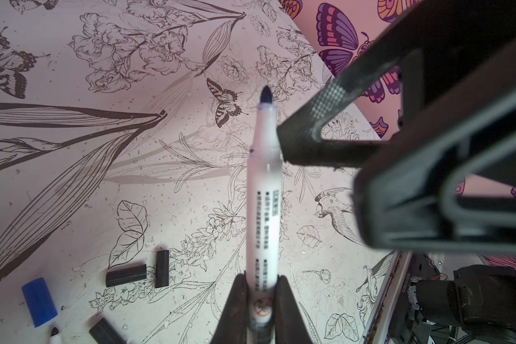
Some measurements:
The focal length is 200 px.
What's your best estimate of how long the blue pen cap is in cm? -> 3.5
